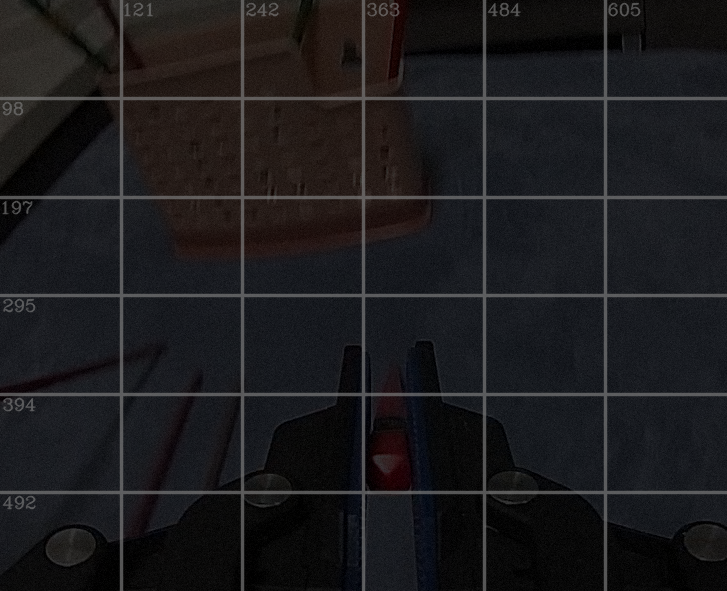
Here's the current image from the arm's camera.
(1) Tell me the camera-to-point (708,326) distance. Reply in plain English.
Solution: 30.0 centimeters or so.
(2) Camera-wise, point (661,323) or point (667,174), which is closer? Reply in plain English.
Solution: Point (661,323), I think.
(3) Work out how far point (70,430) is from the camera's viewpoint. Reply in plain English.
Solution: About 34.8 centimeters from the camera.
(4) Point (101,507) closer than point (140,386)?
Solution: Yes.
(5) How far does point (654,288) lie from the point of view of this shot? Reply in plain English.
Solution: Roughly 32.7 centimeters from the viewpoint.
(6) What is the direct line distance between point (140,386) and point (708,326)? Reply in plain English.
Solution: It's about 32.4 centimeters.
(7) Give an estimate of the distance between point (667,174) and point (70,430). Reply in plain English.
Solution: Just about 41.8 centimeters.
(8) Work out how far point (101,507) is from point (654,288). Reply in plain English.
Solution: I get 32.4 centimeters.
